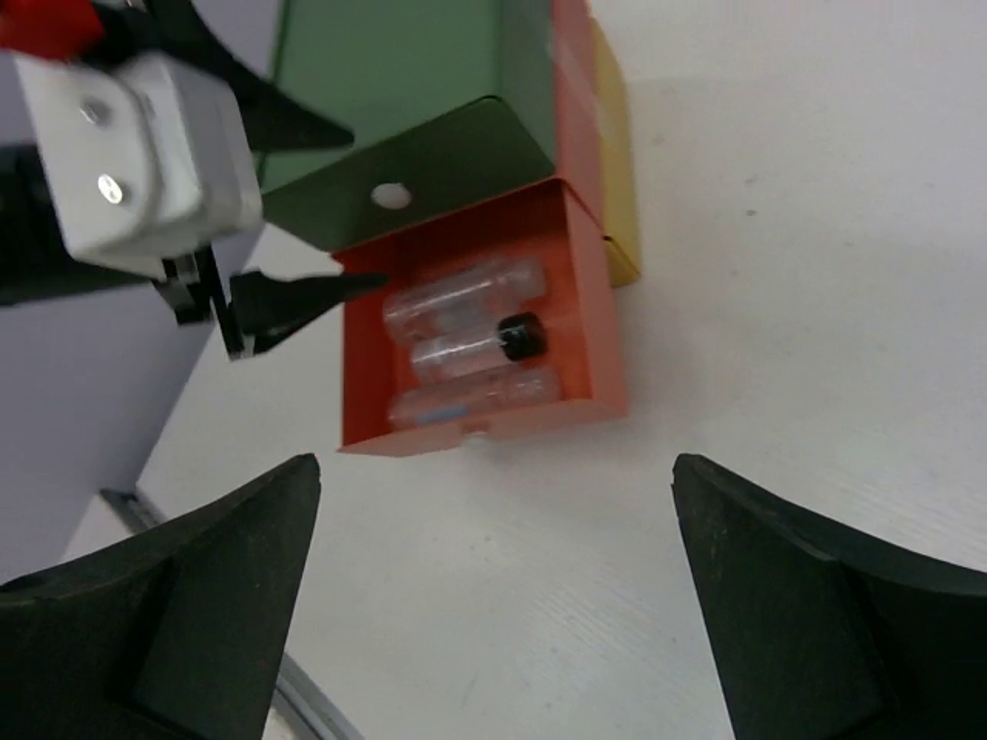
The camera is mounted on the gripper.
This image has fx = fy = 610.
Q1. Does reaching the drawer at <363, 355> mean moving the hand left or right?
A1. Left.

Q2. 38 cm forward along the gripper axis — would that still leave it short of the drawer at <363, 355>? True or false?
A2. False.

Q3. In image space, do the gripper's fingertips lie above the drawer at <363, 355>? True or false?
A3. False.

